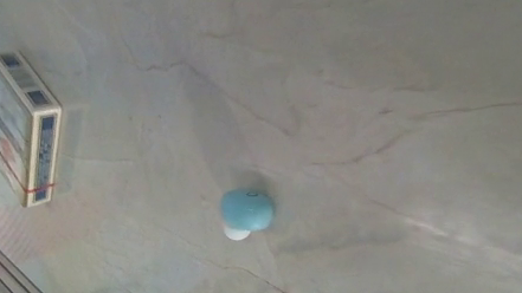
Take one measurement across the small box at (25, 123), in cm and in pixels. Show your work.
Physical size: about 9.9 cm
Edges: (24, 206), (26, 60)
Size in the image = sqrt((26 - 24)^2 + (206 - 60)^2) = 146 px
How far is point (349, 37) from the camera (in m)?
0.14
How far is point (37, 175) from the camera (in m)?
0.31
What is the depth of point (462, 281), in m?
0.13
